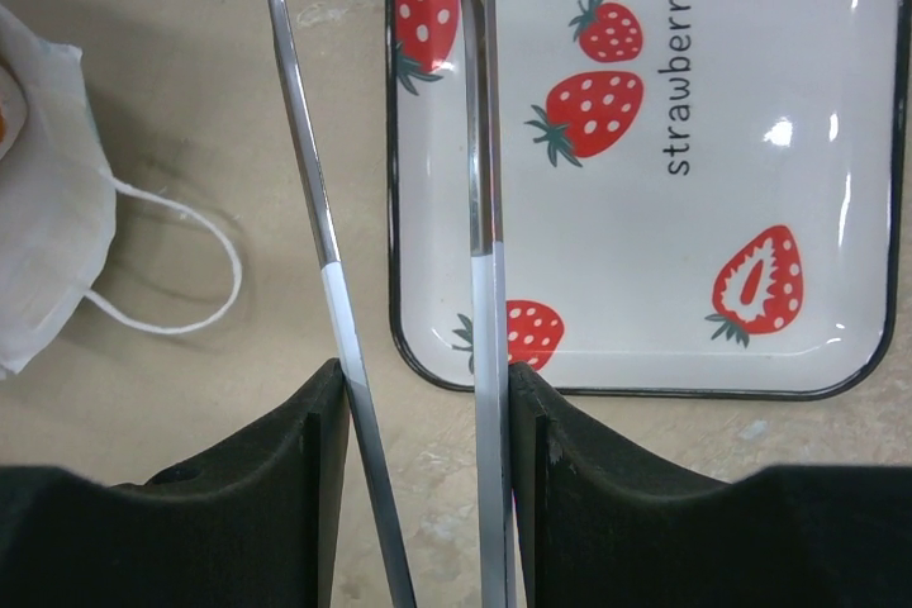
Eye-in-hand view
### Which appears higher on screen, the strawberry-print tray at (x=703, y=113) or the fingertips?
The strawberry-print tray at (x=703, y=113)

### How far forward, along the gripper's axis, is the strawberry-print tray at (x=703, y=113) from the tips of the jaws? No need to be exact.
About 0.19 metres

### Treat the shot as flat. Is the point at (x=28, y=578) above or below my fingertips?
Below

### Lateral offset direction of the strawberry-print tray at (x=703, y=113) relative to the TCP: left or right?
Right

